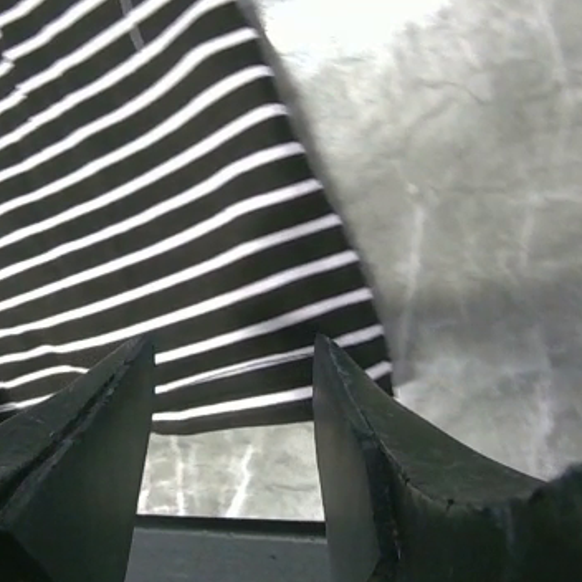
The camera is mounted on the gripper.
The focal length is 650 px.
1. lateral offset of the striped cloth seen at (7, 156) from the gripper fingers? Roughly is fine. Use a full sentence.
To line the gripper up with the striped cloth seen at (7, 156), it needs to move 3 in left.
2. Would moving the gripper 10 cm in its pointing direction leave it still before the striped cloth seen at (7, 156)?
No
